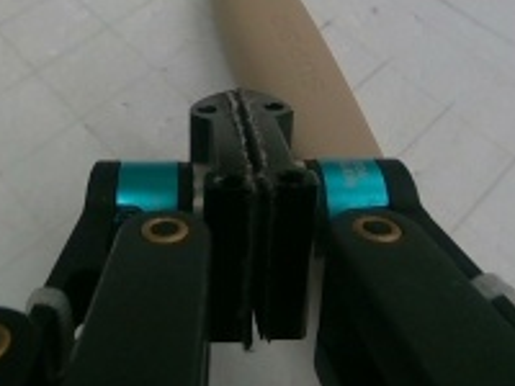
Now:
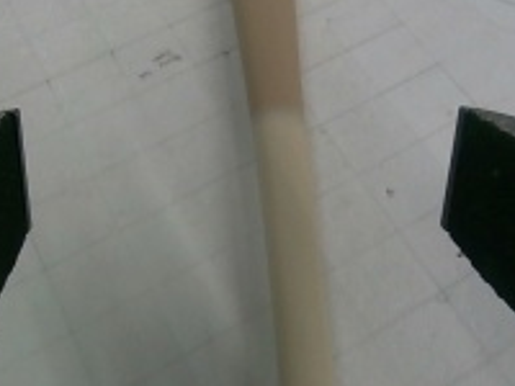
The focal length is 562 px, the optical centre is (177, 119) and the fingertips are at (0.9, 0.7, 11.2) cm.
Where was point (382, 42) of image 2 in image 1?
[504, 195]
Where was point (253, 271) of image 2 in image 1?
out of view
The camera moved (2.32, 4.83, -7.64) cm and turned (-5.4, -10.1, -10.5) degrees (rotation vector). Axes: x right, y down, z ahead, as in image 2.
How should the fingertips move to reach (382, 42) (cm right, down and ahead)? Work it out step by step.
In image 1: (504, 195)
Lens distortion: small
With the camera's turn undone = (504, 195) rotated by (5.4, 10.1, 10.5) degrees = (629, 222)
Disparity in x = 629 - 382 = 247 px
Pixels from centre = 629 - 177 = 452 px
Depth = (focal length * move right - pixels from centre * move ahead) / disparity = (562 * 2.32 - 452 * (-7.64)) / 247 = (1303.84 - (-3453.28)) / 247 = 4757.12 / 247 = 19.3 cm
Right of the camera = (x - centre x) * depth / focal length = (382 - 177) * 19.3 / 562 = 7.0 cm
Down from the camera = (y - centre y) * depth / focal length = (42 - 119) * 19.3 / 562 = -2.6 cm
From the fingertips = (right, down, depth) - fingertips = (7.0, -2.6, 19.3) - (0.9, 0.7, 11.2) = (6.1, -3.3, 8.1) cm
Between the fingers? no
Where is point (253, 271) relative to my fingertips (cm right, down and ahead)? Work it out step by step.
In image 1: out of view, so can't triangulate
Depth by eye ≈ 15.8 cm
Right of the camera = (x - centre x) * depth / focal length = (253 - 177) * 15.8 / 562 = 2.1 cm
Down from the camera = (y - centre y) * depth / focal length = (271 - 119) * 15.8 / 562 = 4.3 cm
From the fingertips = (right, down, depth) - fingertips = (2.1, 4.3, 15.8) - (0.9, 0.7, 11.2) = (1.2, 3.6, 4.6) cm
Between the fingers? no
